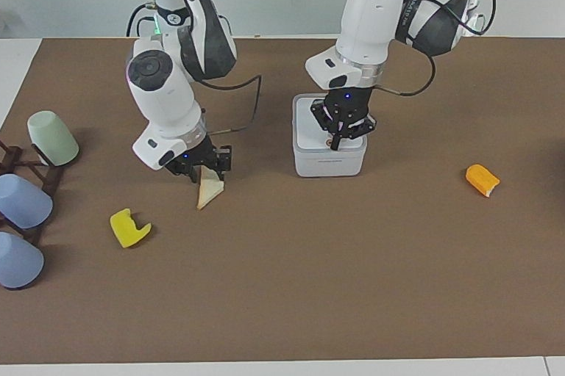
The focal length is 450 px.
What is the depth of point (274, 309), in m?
0.830
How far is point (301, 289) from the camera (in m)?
0.850
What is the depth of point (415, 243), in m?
0.908
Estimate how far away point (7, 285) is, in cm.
81.6
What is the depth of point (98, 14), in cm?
193.2
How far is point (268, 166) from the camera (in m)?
1.005
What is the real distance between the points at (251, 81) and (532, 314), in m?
0.802
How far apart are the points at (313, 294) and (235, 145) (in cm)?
37.8
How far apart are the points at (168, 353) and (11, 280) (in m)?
0.307
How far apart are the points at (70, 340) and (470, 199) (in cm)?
81.3
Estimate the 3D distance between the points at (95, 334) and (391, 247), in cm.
56.6
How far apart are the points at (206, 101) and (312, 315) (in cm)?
56.2
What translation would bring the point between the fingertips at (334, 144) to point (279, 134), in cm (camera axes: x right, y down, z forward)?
-12.4, -1.6, 15.2
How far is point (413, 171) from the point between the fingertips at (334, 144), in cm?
21.8
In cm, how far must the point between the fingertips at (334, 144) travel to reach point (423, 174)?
23.6
